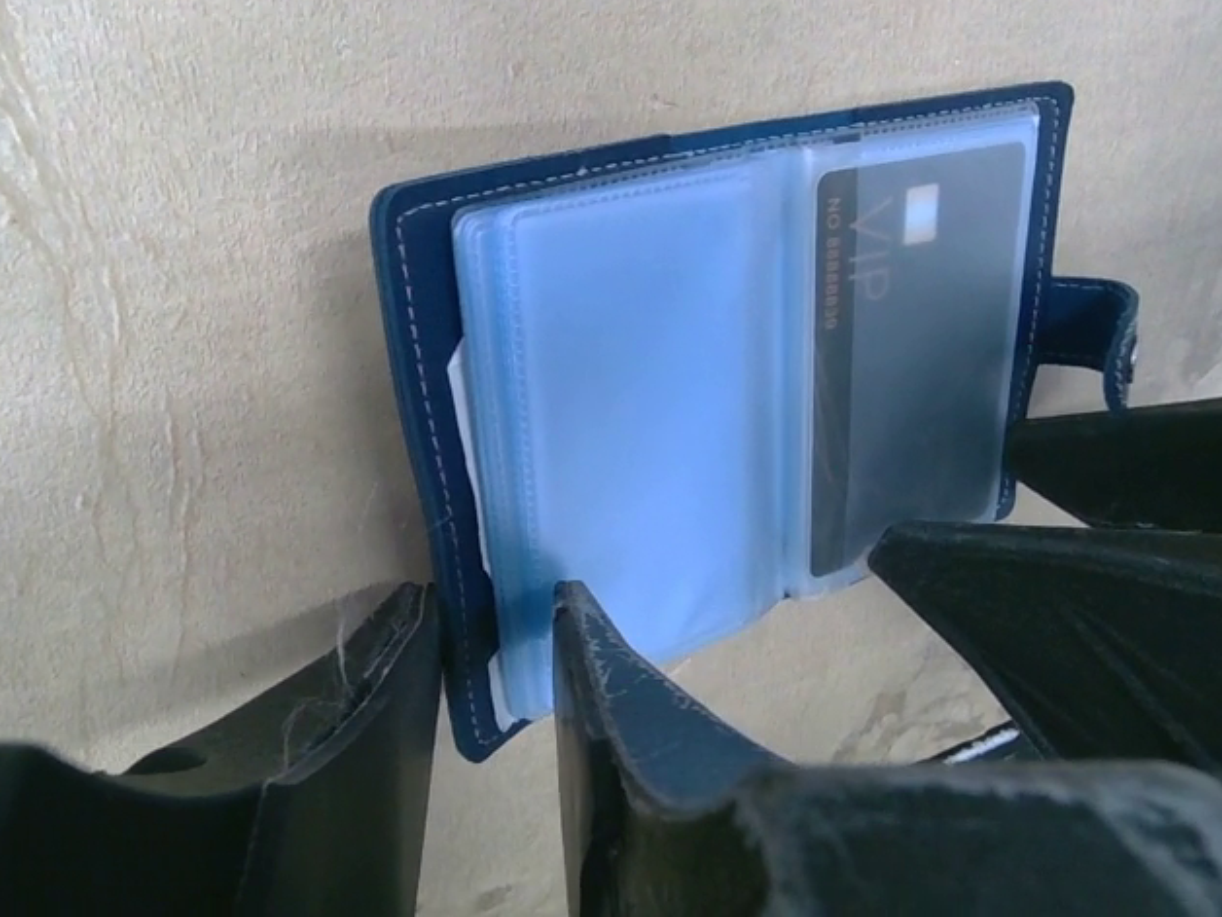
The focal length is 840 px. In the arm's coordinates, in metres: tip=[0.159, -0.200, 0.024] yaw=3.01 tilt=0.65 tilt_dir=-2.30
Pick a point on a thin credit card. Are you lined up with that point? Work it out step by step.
Thin credit card: pixel (919, 220)
Spot straight below the gripper: (496, 599)
Gap right in the picture: about 0.089 m
Gap up in the picture: about 0.063 m
Picture right, in the arm's axes = (cos(yaw), sin(yaw)) = (cos(3.01), sin(3.01)) = (-0.991, 0.131)
Picture up, in the arm's axes = (-sin(yaw), cos(yaw)) = (-0.131, -0.991)
Move = gap right * picture right + gap up * picture up = 0.089 * (-0.991, 0.131) + 0.063 * (-0.131, -0.991) = (-0.096, -0.051) m
Goal = tip + move = (0.159, -0.200) + (-0.096, -0.051) = (0.063, -0.251) m
Distance to move = sqrt((-0.096)^2 + (-0.051)^2) = 0.109 m
Lined up (within 0.02 m)? 0.109 >= 0.02, so no
